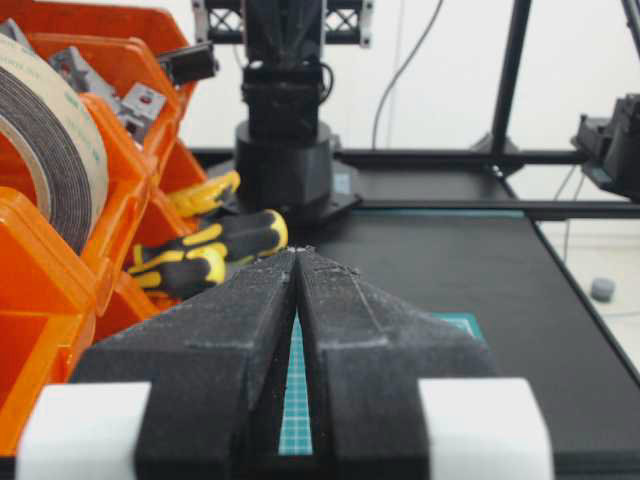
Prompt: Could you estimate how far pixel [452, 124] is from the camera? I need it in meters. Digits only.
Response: 2.08

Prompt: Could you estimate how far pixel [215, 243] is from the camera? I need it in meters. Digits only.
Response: 0.39

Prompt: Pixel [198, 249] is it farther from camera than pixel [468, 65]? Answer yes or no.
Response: No.

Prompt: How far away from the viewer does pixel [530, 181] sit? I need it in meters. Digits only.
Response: 1.97

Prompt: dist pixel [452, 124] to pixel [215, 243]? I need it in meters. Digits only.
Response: 1.81

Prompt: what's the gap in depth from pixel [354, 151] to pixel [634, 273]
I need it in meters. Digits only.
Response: 1.27

